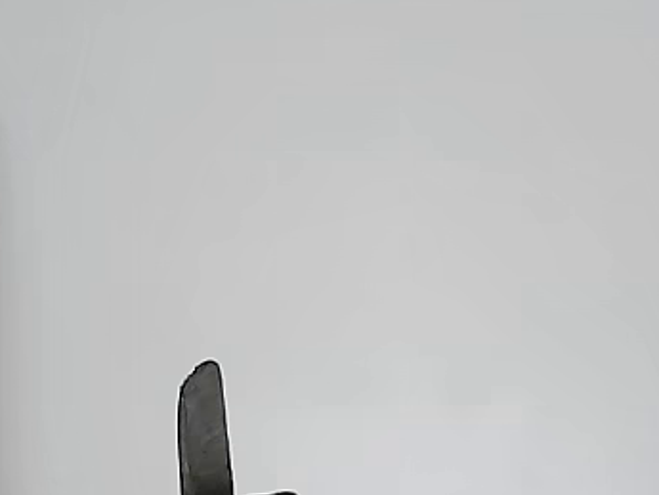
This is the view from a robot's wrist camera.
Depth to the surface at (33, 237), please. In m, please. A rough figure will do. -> approximately 0.32 m
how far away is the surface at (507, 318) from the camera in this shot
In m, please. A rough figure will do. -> approximately 0.30 m
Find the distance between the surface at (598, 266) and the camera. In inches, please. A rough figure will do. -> approximately 12 in
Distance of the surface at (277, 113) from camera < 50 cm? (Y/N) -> Y
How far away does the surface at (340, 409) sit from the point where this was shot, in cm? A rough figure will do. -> approximately 30 cm
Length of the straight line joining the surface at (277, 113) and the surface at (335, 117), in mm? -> approximately 15 mm
